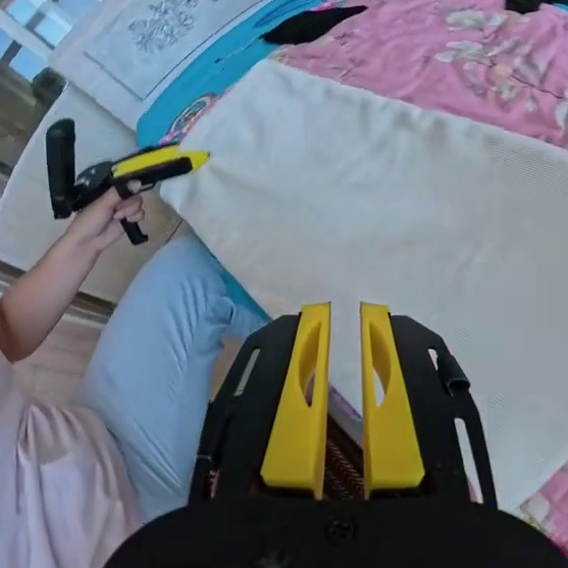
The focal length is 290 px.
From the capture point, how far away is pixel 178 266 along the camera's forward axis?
0.467 m

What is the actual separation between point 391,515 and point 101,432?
1.162ft

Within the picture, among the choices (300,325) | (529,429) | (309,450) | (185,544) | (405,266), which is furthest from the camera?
(405,266)

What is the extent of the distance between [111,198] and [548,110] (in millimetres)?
565

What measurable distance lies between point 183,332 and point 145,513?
25.3 centimetres

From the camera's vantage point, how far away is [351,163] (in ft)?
1.018

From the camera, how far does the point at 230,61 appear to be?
78.0cm

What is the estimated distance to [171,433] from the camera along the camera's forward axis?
34.1 cm

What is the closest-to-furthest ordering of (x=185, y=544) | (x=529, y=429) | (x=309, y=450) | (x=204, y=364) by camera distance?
(x=185, y=544) → (x=309, y=450) → (x=529, y=429) → (x=204, y=364)

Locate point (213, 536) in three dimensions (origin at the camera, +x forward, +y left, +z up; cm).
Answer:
(4.1, 1.6, -4.7)

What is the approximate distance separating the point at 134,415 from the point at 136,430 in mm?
21

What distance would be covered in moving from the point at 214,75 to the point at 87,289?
1276 mm

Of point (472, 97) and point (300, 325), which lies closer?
point (300, 325)

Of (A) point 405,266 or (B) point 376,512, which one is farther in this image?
(A) point 405,266

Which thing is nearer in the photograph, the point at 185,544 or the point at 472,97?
the point at 185,544

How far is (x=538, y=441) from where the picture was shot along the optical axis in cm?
13.8

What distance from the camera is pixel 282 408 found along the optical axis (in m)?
0.074

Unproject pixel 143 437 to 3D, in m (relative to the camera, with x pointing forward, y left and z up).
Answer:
(0.310, 0.184, -0.184)

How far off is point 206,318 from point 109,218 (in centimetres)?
21.3

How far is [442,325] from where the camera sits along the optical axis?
21.6cm

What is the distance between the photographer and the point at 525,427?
14.8 centimetres

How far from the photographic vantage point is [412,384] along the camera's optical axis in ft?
0.241

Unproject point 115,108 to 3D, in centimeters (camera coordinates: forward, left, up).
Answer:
(92.7, 68.2, 67.8)
